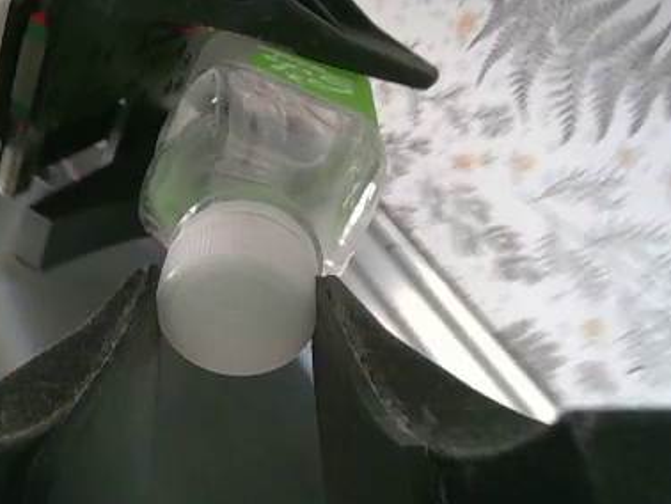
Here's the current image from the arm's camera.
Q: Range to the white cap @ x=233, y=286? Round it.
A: Estimated at 13 cm.
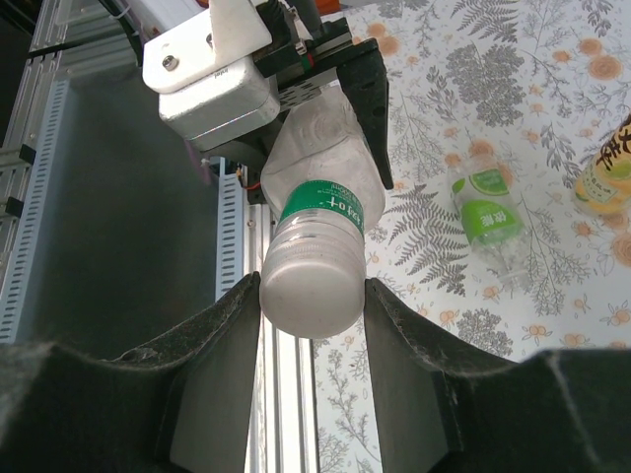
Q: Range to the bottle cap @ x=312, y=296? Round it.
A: Estimated at 14 cm.
